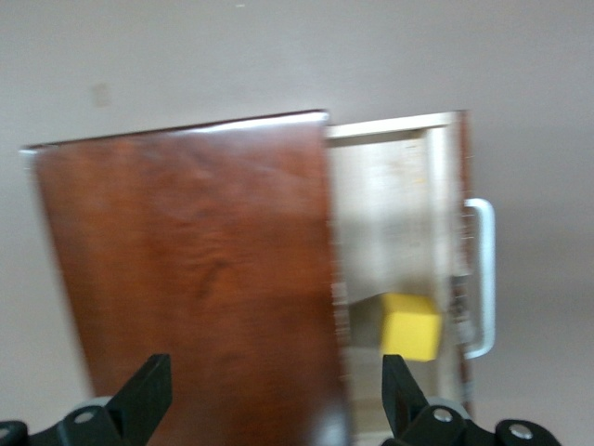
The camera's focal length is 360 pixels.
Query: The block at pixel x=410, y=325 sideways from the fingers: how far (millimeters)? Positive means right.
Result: 110
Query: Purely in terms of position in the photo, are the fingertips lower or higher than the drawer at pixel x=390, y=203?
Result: Lower.
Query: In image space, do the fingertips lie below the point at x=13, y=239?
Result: Yes.
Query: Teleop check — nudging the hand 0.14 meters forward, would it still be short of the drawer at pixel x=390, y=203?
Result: Yes.
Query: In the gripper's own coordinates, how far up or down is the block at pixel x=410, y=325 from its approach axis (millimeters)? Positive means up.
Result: -41
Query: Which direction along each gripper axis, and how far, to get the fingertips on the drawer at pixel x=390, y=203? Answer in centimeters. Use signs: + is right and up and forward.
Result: 10.0, 6.8, 20.3
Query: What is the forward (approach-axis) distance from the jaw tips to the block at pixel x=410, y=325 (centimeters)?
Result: 15.8
